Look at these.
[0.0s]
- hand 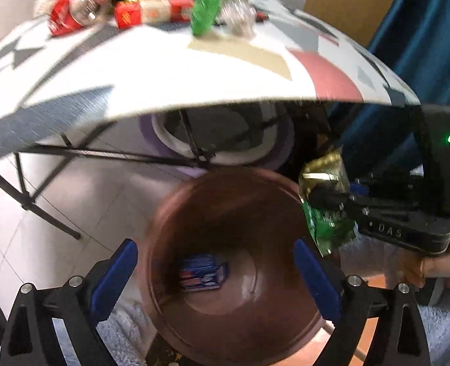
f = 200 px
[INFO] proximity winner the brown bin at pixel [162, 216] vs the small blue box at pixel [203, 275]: the brown bin
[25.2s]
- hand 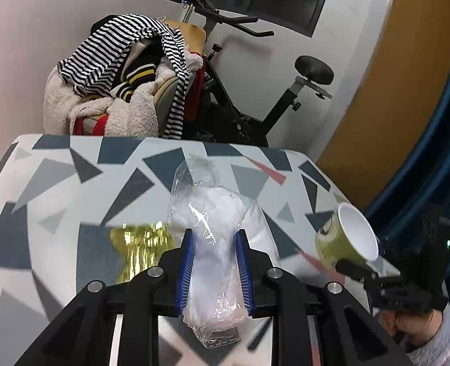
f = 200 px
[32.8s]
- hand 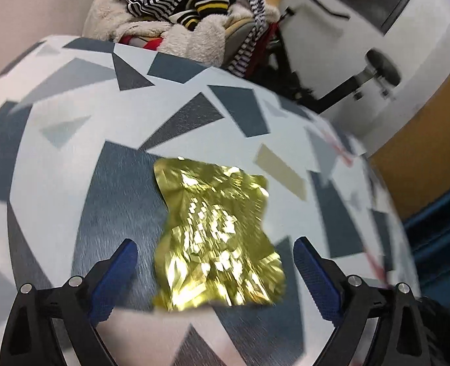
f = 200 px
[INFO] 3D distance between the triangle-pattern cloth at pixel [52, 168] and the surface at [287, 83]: 88 centimetres
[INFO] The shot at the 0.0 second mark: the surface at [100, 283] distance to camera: 6 centimetres
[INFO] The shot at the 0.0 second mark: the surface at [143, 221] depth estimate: 54 centimetres
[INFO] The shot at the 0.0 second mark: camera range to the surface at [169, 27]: 15 centimetres
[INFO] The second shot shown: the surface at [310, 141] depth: 121 centimetres
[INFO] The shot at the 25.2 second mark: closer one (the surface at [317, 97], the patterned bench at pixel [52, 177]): the patterned bench at pixel [52, 177]
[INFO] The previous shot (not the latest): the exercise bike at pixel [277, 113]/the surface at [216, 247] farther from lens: the exercise bike at pixel [277, 113]
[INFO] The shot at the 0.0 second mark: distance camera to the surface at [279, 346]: 20 centimetres
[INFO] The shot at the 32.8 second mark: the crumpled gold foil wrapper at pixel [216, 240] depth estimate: 14 centimetres
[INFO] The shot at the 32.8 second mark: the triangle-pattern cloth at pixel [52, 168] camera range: 13 centimetres
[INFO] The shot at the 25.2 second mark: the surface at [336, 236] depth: 20 centimetres
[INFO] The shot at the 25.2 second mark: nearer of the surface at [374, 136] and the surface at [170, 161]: the surface at [170, 161]
